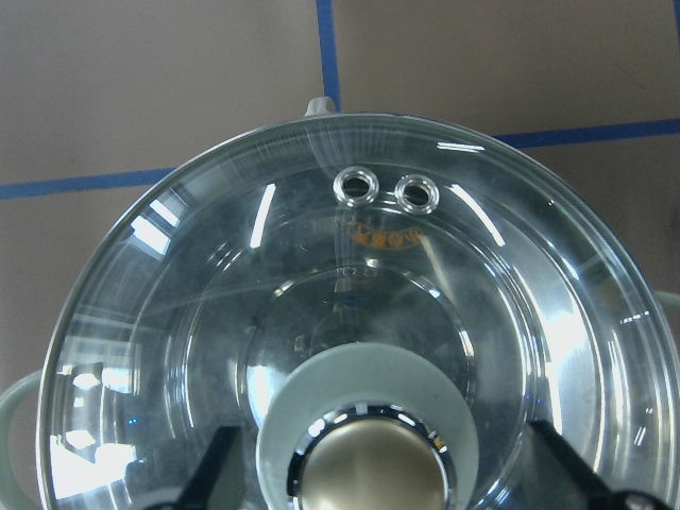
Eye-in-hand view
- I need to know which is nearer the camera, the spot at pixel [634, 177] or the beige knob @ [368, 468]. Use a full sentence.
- Between the beige knob @ [368, 468] and the spot at pixel [634, 177], the nearer to the camera turns out to be the beige knob @ [368, 468].
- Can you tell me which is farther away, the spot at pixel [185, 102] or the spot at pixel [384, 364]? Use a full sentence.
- In terms of distance to the camera, between the spot at pixel [185, 102] and the spot at pixel [384, 364] the larger belongs to the spot at pixel [185, 102].
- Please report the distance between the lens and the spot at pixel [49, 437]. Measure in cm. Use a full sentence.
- The distance between the lens and the spot at pixel [49, 437] is 17.8cm.
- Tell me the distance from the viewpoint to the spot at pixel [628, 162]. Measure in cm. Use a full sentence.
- Measured from the camera, the spot at pixel [628, 162] is 32.5cm away.
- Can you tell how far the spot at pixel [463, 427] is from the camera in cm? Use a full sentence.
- The camera's distance to the spot at pixel [463, 427] comes out to 15.4cm.
